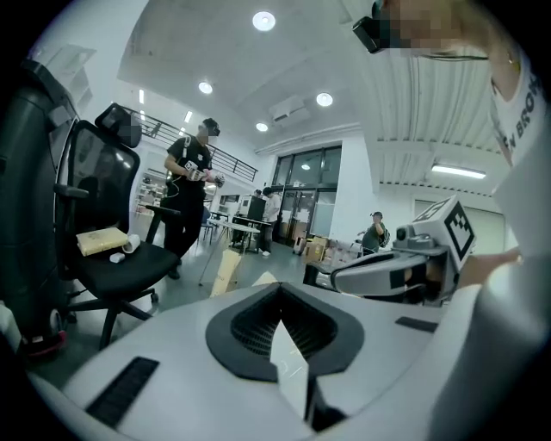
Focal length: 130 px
The depth of the standing person at pixel x=191, y=194 is 1.2 m.
The depth of the spot at x=269, y=117 is 4.6 m.
The depth of the spot at x=372, y=141 is 1.6 m.
The depth of the spot at x=280, y=110 is 4.0 m.
The depth of the spot at x=183, y=200 is 1.1 m.
The depth of the spot at x=264, y=175 is 6.2 m.
In the comparison between the spot at x=294, y=180 and the spot at x=200, y=249, the closer to the camera is the spot at x=200, y=249.
